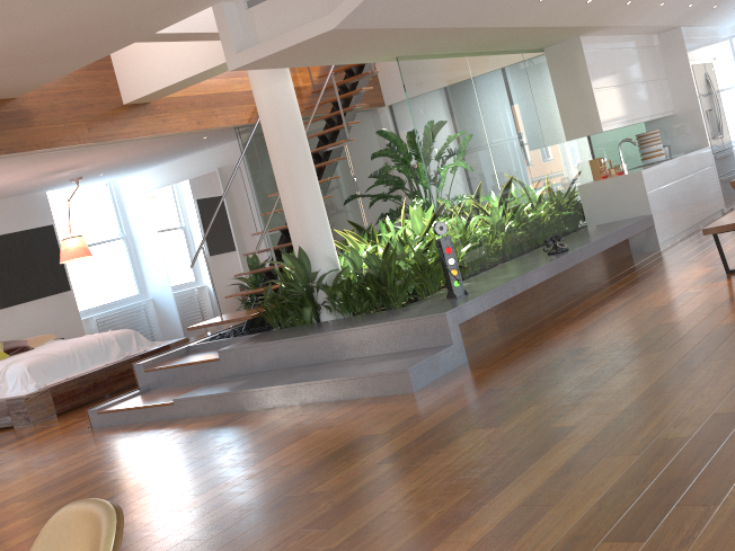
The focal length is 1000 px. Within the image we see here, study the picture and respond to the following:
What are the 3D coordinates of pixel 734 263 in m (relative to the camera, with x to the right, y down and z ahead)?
(2.88, -0.10, 8.15)

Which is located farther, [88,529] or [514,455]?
[514,455]

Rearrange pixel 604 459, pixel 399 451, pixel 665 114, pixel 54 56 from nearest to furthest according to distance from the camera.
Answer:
1. pixel 604 459
2. pixel 399 451
3. pixel 54 56
4. pixel 665 114

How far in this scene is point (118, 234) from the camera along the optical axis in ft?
44.2

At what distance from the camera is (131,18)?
624 centimetres

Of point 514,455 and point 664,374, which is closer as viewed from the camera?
point 514,455

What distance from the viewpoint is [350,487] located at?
4.43 meters

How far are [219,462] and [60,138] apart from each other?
3.70m

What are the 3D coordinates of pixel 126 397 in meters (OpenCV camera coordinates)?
(-1.98, 1.00, 8.11)

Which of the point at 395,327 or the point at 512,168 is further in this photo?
the point at 512,168

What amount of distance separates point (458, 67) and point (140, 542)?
18.7ft

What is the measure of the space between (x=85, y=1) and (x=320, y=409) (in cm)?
285

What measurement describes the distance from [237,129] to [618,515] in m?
7.45

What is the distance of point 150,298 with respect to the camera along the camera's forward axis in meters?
13.6

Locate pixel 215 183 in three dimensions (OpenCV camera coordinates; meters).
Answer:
(-1.90, -1.16, 12.40)

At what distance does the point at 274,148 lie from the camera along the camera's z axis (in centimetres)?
790

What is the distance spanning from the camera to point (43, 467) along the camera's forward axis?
22.1 ft

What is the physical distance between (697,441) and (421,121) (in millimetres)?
4721

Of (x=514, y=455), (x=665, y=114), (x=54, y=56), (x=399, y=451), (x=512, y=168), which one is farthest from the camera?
(x=665, y=114)

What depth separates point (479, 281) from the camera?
801 cm

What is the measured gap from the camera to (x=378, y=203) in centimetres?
1195

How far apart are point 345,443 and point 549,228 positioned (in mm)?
5106

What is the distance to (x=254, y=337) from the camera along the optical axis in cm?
807
